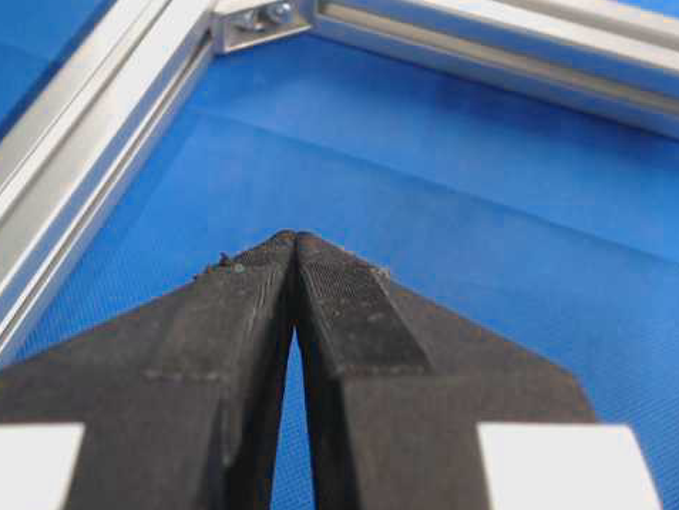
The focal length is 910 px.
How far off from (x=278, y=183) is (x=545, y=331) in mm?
93

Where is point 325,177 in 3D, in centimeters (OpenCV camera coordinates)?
(-0.5, -2.5, 29.2)

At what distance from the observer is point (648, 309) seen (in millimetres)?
271

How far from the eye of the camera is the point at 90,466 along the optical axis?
0.216ft

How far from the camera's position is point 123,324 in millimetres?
94

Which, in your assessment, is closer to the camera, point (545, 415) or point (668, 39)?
point (545, 415)

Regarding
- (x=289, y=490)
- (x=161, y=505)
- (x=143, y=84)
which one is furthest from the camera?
(x=143, y=84)

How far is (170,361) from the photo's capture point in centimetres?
8.3

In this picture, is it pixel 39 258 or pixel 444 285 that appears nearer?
pixel 39 258

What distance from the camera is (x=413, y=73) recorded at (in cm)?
32.6

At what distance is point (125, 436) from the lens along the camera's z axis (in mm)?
69

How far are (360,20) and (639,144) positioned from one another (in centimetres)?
10.6

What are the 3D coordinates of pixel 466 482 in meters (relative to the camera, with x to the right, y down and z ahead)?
(0.009, 0.016, 0.066)

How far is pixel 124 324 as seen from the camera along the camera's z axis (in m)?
0.094

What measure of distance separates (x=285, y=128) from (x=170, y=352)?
224mm

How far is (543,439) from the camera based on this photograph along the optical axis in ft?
0.230

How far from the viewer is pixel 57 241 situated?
253 millimetres

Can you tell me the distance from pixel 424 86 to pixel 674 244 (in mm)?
99

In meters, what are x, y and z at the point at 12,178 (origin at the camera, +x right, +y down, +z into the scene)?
(-0.094, -0.022, 0.254)

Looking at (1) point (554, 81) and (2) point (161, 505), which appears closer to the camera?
(2) point (161, 505)

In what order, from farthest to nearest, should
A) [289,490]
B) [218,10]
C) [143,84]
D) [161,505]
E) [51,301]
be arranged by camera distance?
[218,10], [143,84], [51,301], [289,490], [161,505]

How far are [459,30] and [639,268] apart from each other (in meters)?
0.101

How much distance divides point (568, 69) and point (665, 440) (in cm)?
13.2
